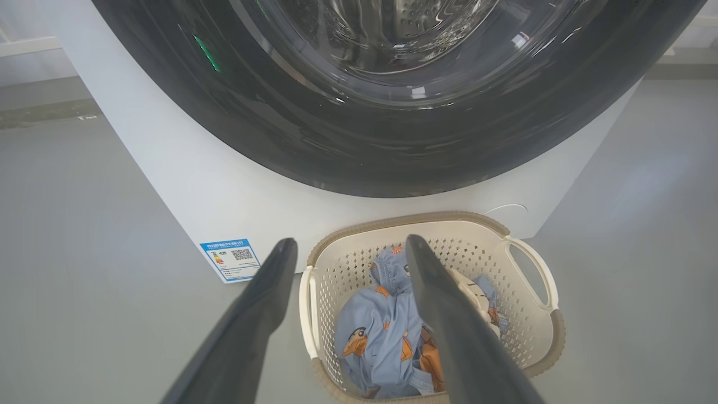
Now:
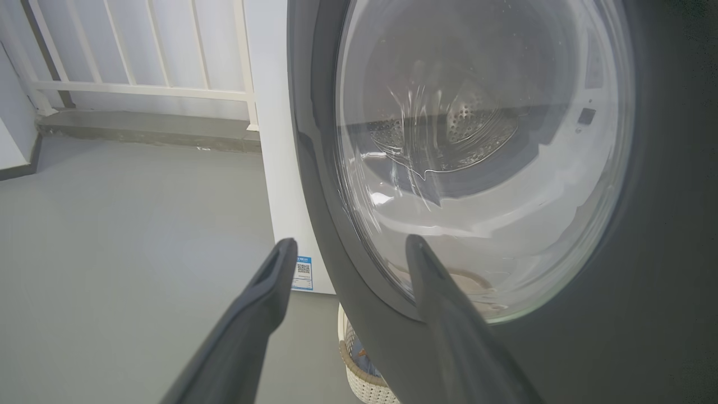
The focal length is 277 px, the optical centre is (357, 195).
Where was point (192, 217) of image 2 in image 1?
[89, 212]
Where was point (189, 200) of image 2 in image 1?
[82, 189]
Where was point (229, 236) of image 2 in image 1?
[143, 225]
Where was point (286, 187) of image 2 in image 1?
[159, 144]
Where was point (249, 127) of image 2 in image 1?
hidden
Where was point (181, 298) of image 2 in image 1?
[90, 324]
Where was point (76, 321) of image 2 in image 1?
out of view
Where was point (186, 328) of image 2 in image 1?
[103, 364]
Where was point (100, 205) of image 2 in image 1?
out of view
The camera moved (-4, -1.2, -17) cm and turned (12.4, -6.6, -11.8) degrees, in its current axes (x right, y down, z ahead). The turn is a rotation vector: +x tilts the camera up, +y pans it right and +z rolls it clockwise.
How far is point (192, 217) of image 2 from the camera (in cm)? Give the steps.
Same point in image 1: (89, 212)
Lens distortion: too large to triangulate
Depth by eye: about 80.9 cm
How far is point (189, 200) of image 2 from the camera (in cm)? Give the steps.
Same point in image 1: (82, 189)
Lens distortion: too large to triangulate
Depth by eye: about 86.4 cm
